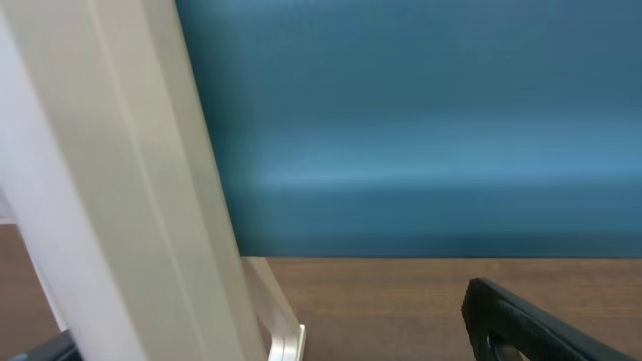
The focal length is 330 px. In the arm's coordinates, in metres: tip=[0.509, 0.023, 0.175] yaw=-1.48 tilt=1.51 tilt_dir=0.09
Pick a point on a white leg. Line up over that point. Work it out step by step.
White leg: pixel (131, 201)
Going straight down, the gripper lands at: (320, 283)
Offset right in the picture ≈ -0.023 m
Offset up in the picture ≈ -0.027 m (measured parallel to the ground, though from here the point appears above the landing spot)
Picture right, in the arm's axes = (cos(yaw), sin(yaw)) = (cos(-1.48), sin(-1.48)) = (0.091, -0.996)
Picture up, in the arm's axes = (-sin(yaw), cos(yaw)) = (0.996, 0.091)
Move = offset right · picture right + offset up · picture up = -0.023 · (0.091, -0.996) + (-0.027) · (0.996, 0.091) = (-0.029, 0.020) m
Target = tip + move = (0.509, 0.023) + (-0.029, 0.020) = (0.480, 0.043) m
Length of the move = √((-0.029)² + 0.020²) = 0.035 m
Lined up before the move (within 0.02 m)? 0.035 ≥ 0.02, so no
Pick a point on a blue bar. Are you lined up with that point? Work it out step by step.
Blue bar: pixel (421, 119)
Going straight down, the gripper lands at: (320, 283)
Offset right in the picture ≈ 0.028 m
Offset up in the picture ≈ -0.004 m
Picture right, in the arm's axes = (cos(yaw), sin(yaw)) = (cos(-1.48), sin(-1.48)) = (0.091, -0.996)
Picture up, in the arm's axes = (-sin(yaw), cos(yaw)) = (0.996, 0.091)
Move = offset right · picture right + offset up · picture up = 0.028 · (0.091, -0.996) + (-0.004) · (0.996, 0.091) = (-0.001, -0.028) m
Target = tip + move = (0.509, 0.023) + (-0.001, -0.028) = (0.508, -0.005) m
Length of the move = √((-0.001)² + (-0.028)²) = 0.028 m
Lined up (within 0.02 m)? 0.028 ≥ 0.02, so no
